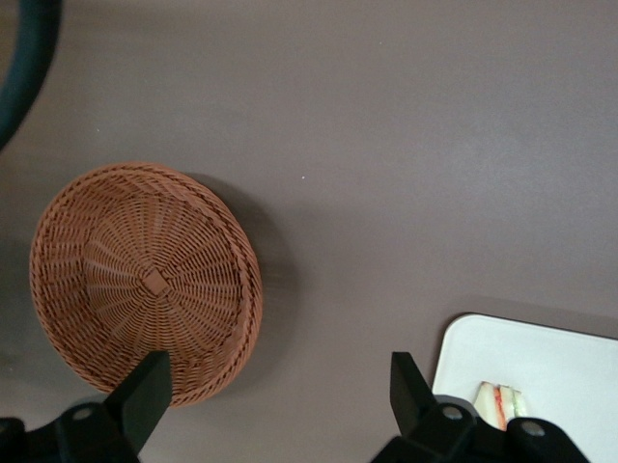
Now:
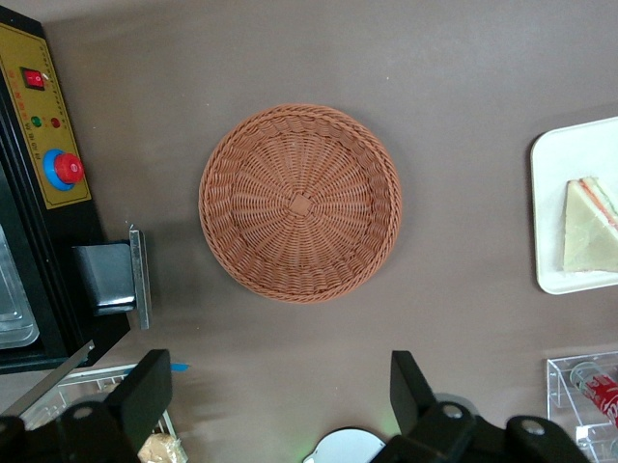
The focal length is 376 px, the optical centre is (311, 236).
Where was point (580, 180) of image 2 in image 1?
[497, 388]
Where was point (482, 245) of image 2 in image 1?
[357, 413]
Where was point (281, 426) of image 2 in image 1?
out of view
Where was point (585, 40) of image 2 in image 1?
[548, 225]
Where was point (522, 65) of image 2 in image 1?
[466, 223]
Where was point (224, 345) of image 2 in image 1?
[32, 401]
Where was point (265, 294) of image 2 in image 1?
[73, 370]
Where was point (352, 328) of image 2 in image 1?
[179, 444]
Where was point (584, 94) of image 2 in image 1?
[531, 286]
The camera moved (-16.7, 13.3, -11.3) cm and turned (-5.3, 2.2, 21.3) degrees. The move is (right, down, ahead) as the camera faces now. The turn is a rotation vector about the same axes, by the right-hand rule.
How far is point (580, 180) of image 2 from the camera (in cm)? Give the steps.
Match in image 1: (497, 388)
Lens distortion: small
Corrected for the turn = (497, 388) rotated by (5.3, -2.2, -21.3) degrees = (510, 276)
Disparity in y = 276 - 180 = 96 px
Pixels from centre = 276 - 236 = 40 px
Depth = (focal length × move down - pixels from centre × move ahead) / disparity = (376 × 13.3 - 40 × (-11.3)) / 96 = (5000.8 - (-452)) / 96 = 5452.8 / 96 = 56.8 cm
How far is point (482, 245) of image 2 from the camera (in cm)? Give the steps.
Match in image 1: (357, 413)
Lens distortion: small
Corrected for the turn = (357, 413) rotated by (5.3, -2.2, -21.3) degrees = (394, 347)
Disparity in y = 347 - 245 = 102 px
Pixels from centre = 347 - 236 = 111 px
Depth = (focal length × move down - pixels from centre × move ahead) / disparity = (376 × 13.3 - 111 × (-11.3)) / 102 = (5000.8 - (-1254.3)) / 102 = 6255.1 / 102 = 61.3 cm
